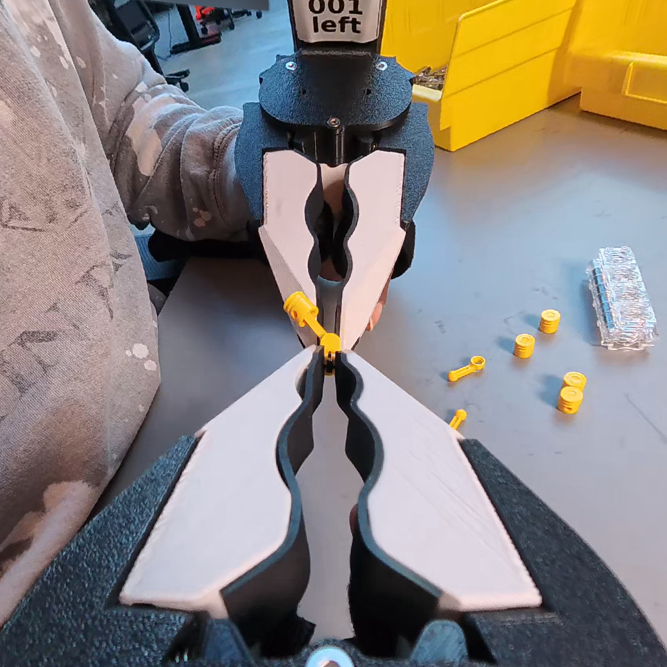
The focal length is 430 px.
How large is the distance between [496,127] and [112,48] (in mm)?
338

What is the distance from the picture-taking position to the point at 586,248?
0.983 feet

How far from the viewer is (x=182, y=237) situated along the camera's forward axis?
0.395 metres

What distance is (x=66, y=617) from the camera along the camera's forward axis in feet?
0.181

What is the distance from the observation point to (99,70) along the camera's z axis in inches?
13.83

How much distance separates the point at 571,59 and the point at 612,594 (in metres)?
0.479

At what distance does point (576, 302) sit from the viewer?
264 mm

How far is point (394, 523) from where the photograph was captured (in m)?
0.071

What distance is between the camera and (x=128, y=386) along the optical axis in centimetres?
24.4

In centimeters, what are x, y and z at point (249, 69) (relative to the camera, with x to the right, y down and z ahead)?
(-65.7, -198.7, 371.5)

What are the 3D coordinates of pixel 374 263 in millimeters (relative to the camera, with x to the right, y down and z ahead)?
(17, -26, 184)

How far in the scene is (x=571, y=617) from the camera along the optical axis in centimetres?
5.6

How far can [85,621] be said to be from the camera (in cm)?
5.4

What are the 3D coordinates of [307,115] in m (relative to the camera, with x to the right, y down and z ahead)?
(-0.012, -0.096, 0.217)
